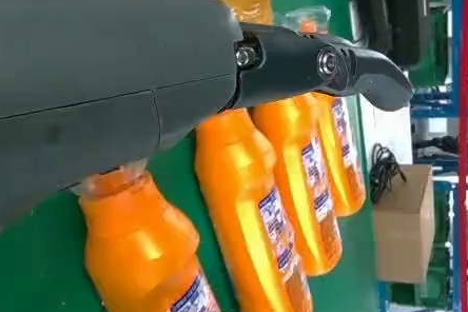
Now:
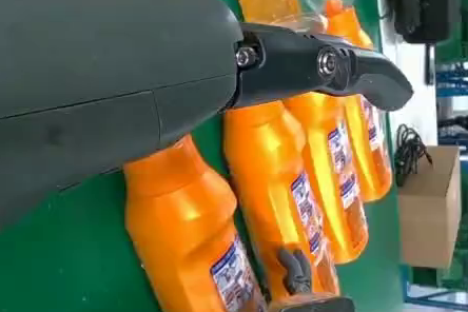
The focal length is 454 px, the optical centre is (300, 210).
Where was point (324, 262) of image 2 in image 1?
[294, 279]
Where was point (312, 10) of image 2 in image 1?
hidden
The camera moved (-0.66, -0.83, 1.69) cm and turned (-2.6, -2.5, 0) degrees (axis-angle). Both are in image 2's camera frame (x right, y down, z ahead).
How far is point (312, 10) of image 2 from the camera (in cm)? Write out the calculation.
In image 1: hidden, so can't triangulate
Estimated depth ≈ 55.3 cm
